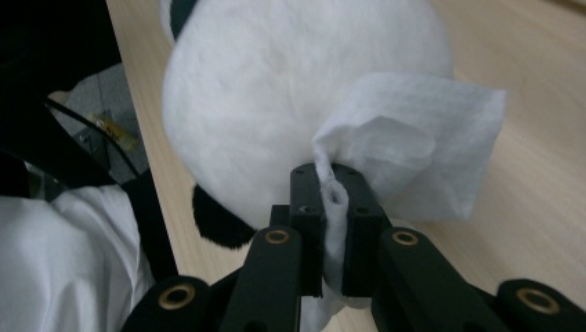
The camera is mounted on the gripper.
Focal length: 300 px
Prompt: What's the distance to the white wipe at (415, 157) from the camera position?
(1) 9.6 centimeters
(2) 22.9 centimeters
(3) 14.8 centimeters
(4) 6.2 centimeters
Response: 1

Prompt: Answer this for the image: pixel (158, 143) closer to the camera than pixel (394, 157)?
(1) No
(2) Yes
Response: 1

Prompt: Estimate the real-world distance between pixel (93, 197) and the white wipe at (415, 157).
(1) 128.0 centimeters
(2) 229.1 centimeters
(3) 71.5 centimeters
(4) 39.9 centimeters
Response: 4

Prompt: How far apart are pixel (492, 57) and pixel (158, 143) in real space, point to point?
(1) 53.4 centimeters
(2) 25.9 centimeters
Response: 2

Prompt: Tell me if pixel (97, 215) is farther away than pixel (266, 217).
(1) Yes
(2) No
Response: 1

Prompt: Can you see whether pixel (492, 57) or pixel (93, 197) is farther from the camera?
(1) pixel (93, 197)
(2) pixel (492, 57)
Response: 1

